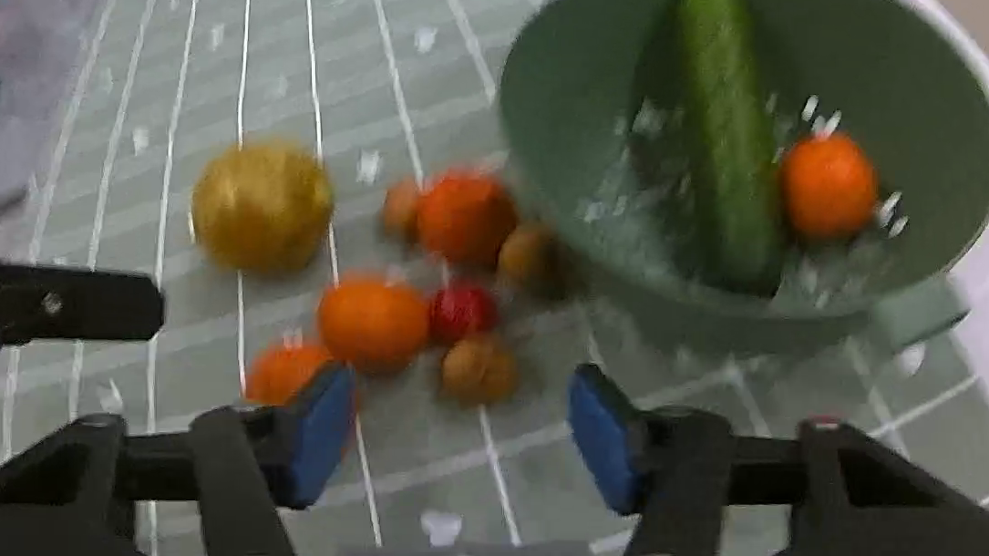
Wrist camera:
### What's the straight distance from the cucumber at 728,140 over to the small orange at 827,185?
~4.5 centimetres

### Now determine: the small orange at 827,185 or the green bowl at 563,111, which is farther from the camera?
The green bowl

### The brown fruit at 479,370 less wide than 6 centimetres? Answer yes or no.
Yes

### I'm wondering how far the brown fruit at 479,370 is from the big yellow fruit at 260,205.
~11.5 centimetres

